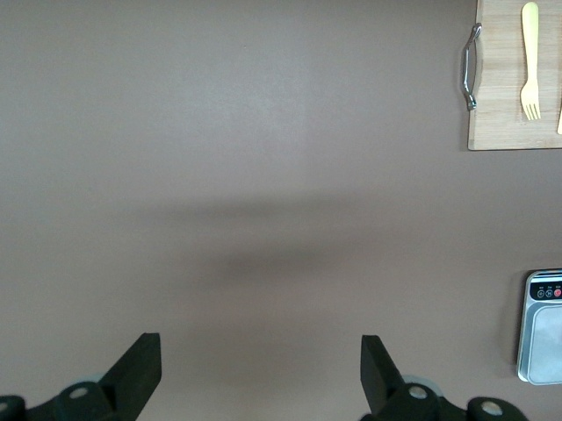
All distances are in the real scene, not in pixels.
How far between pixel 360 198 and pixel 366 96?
0.149 meters

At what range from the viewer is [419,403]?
99 mm

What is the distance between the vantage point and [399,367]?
584 millimetres

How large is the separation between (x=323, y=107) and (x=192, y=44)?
20.0 centimetres

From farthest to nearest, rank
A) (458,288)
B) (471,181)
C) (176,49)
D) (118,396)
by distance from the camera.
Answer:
(458,288), (471,181), (176,49), (118,396)

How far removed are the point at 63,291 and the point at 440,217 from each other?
596 mm

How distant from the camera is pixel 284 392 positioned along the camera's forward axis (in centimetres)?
57.7

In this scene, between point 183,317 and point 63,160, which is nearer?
point 63,160

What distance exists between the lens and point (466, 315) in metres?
0.573

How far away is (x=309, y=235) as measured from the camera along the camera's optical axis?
0.527 meters

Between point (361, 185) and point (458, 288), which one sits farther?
point (458, 288)

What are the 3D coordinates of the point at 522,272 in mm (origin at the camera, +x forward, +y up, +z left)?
(565, -97, -399)

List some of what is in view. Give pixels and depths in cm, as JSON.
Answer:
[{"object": "board", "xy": [509, 87], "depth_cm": 49.6}]

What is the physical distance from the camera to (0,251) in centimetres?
49.8

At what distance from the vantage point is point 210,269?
1.727ft

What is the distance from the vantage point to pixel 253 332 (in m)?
0.552

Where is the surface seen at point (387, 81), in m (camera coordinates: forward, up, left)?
(0.490, 0.193, -0.150)

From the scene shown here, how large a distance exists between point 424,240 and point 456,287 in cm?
10.2
